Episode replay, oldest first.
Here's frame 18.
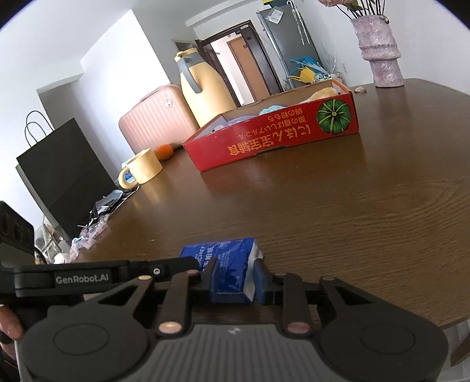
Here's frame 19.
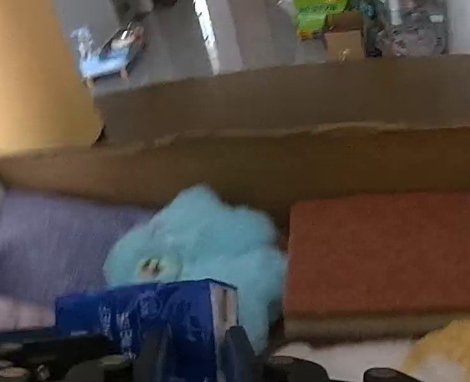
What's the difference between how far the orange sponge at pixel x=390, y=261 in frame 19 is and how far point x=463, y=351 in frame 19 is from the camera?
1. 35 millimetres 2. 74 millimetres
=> 2.
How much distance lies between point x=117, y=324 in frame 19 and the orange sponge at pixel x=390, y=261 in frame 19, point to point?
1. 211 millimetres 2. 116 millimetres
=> 2.
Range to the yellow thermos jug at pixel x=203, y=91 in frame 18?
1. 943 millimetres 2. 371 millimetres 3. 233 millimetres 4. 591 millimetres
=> 4.
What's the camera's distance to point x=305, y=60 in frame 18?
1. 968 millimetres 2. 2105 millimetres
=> 2.
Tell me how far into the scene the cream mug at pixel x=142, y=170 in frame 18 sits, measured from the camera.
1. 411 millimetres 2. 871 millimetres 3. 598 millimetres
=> 3.
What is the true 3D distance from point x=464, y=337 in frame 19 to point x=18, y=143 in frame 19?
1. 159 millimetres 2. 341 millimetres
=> 2.
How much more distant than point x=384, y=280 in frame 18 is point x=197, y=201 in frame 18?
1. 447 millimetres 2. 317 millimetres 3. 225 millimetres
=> 3.
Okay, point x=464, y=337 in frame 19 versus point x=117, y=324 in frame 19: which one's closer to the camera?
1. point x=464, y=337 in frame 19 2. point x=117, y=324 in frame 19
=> 1.
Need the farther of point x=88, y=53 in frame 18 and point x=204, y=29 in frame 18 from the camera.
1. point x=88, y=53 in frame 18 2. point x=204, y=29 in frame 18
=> 2.
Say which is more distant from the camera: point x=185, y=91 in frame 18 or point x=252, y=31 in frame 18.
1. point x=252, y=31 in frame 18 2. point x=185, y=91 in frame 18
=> 1.
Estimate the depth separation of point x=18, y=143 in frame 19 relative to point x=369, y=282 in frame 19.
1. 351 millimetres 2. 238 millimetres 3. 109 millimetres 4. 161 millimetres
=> 4.
